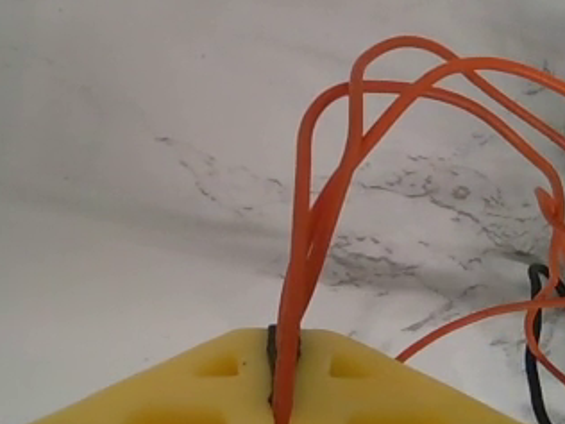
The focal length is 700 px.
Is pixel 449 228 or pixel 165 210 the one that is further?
pixel 449 228

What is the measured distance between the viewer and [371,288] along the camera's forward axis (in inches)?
7.40

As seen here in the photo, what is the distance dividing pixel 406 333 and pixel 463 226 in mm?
34

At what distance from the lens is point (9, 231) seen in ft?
0.512

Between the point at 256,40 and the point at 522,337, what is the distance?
0.114 m

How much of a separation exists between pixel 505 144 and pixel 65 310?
13.0 cm

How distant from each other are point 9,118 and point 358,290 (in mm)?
97

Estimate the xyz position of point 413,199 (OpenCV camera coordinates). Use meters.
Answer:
(0.036, -0.004, 0.193)

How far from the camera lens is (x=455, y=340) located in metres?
0.197

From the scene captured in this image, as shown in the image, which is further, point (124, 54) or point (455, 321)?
point (455, 321)

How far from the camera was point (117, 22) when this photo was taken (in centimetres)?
16.4

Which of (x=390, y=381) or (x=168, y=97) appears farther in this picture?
(x=168, y=97)

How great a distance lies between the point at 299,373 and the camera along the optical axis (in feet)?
0.259

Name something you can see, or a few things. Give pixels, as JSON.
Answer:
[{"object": "doubled orange strand", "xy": [292, 328]}]

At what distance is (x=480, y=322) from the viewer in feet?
0.657

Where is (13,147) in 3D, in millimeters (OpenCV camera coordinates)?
(-61, -15, 156)

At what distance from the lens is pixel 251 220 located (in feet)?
0.578

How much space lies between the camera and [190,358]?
3.28 inches
